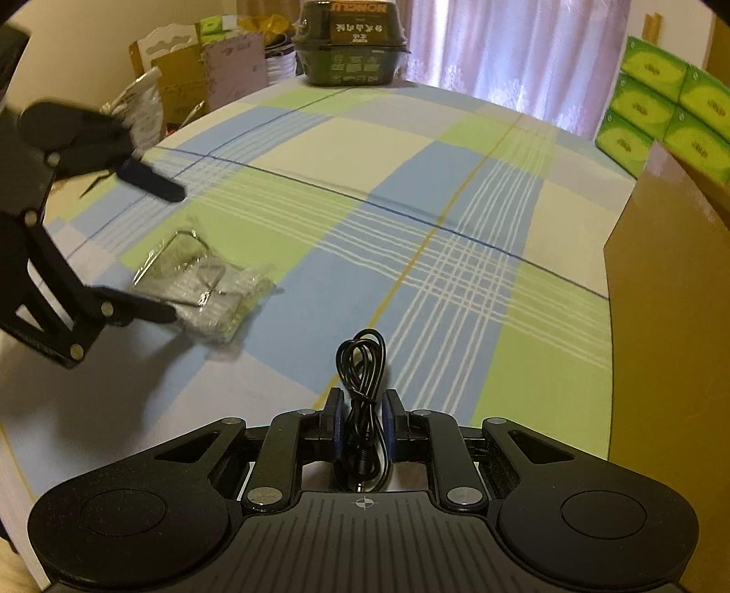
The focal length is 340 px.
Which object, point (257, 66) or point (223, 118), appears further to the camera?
point (257, 66)

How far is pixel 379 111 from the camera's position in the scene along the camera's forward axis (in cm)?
44.0

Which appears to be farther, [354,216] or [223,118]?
[223,118]

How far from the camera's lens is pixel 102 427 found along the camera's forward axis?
0.489 ft

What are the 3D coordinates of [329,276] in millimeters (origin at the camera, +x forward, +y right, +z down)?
(229, -23, -26)

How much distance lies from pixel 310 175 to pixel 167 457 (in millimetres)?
300

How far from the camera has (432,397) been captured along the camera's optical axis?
17.7 cm

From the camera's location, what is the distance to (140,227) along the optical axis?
261 millimetres

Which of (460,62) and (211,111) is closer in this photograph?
(211,111)

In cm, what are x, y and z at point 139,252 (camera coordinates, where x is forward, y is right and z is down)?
(24.0, -18.7, -5.3)

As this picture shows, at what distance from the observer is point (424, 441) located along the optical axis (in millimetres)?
91

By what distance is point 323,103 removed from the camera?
457mm

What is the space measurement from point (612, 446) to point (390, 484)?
5.36 inches

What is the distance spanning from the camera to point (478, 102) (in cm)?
52.0

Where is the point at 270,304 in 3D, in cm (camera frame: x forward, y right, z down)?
(21.1, -5.9, -0.7)

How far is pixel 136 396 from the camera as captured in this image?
0.539 ft

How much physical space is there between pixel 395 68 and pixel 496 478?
0.676 metres

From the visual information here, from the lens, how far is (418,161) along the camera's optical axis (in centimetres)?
34.1

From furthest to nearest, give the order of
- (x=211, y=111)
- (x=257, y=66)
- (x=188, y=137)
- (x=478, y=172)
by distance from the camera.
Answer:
(x=257, y=66) → (x=211, y=111) → (x=188, y=137) → (x=478, y=172)

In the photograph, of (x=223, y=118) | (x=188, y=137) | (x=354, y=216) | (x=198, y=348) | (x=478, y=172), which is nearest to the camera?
(x=198, y=348)

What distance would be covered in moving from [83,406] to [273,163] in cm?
29.0

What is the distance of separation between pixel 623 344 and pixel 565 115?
136.7 centimetres

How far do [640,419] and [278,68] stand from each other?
5.245 ft
